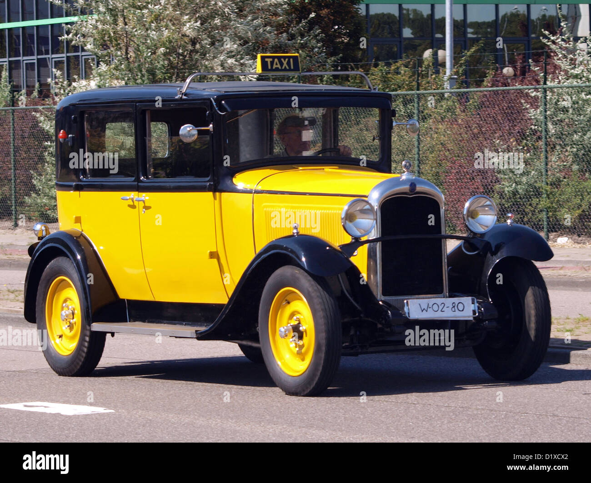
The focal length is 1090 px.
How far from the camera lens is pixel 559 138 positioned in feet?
56.5

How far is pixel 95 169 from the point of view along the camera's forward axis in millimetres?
9117

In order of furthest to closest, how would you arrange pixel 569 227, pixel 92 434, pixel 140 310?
pixel 569 227, pixel 140 310, pixel 92 434

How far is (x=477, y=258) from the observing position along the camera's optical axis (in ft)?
26.7

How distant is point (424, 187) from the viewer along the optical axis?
762cm

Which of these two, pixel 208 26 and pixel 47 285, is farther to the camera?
pixel 208 26

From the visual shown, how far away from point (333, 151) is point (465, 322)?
1.92 meters

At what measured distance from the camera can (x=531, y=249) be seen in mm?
8039

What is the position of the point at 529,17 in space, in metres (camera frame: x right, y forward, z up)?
(8.07, 37.38, 7.72)

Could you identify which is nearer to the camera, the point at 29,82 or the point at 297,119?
the point at 297,119

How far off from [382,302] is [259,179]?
4.55ft

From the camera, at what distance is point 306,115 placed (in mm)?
8641

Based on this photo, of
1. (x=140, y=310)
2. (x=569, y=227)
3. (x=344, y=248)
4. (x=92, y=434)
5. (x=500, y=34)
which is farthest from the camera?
(x=500, y=34)

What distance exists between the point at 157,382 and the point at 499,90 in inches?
421

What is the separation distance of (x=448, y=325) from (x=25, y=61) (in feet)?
109

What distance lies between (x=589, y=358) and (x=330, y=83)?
12746 mm

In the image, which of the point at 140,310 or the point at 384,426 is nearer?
the point at 384,426

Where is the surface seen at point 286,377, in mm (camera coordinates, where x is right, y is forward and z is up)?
(-61, 7465, -933)

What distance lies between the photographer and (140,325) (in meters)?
8.56

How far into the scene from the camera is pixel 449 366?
9000mm

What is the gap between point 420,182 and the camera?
764 cm

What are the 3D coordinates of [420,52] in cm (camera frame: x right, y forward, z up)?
(407, 3544, 618)

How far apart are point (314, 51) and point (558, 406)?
16.2 meters
